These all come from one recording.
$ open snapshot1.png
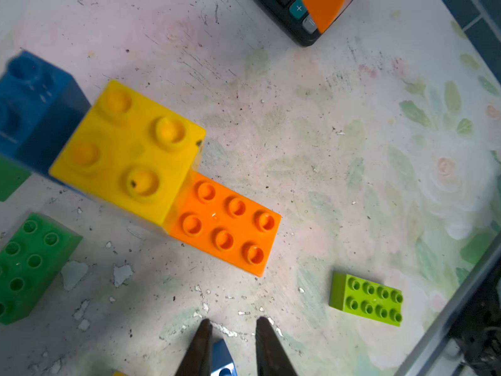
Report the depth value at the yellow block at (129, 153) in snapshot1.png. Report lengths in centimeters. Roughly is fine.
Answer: 6
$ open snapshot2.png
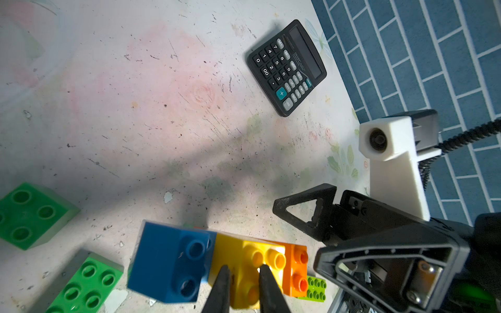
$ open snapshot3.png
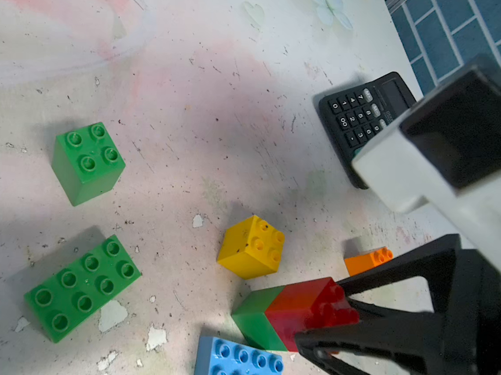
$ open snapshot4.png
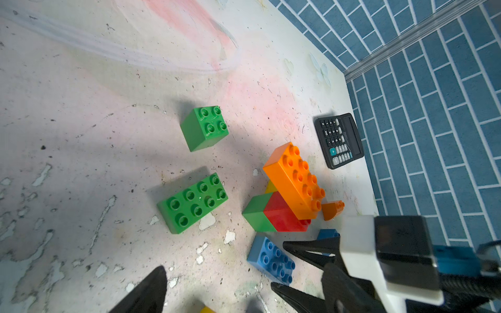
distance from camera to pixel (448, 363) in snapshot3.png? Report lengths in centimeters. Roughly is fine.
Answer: 13
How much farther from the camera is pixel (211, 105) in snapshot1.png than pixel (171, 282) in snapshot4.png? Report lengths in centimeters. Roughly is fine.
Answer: 6
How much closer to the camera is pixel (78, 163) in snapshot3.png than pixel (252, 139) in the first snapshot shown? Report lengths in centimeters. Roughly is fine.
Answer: 6
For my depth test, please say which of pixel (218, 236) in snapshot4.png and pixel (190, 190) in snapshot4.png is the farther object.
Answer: pixel (218, 236) in snapshot4.png
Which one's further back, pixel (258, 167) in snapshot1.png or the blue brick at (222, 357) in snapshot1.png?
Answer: pixel (258, 167) in snapshot1.png
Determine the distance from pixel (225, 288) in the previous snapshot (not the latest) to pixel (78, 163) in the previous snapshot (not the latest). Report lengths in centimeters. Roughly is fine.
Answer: 15
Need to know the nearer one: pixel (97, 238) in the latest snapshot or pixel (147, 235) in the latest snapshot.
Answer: pixel (97, 238) in the latest snapshot
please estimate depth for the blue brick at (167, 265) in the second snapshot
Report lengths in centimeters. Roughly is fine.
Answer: 9
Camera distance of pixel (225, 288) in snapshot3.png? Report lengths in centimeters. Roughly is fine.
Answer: 24
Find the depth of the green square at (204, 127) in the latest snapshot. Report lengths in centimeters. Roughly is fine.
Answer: 18
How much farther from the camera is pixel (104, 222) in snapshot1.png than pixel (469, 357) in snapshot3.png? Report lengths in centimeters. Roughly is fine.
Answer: 4
